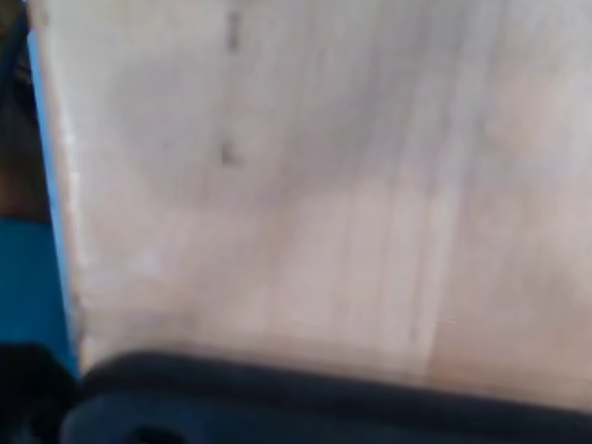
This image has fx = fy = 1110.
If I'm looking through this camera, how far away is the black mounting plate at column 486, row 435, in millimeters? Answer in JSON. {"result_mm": 127}
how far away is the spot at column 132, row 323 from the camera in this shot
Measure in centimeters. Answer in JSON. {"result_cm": 13.0}
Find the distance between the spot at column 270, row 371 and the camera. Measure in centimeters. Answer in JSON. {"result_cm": 13.1}
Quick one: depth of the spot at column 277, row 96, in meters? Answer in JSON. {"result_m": 0.106}
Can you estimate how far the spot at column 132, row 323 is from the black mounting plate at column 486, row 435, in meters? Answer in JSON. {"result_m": 0.043}
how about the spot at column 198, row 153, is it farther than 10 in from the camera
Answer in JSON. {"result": false}
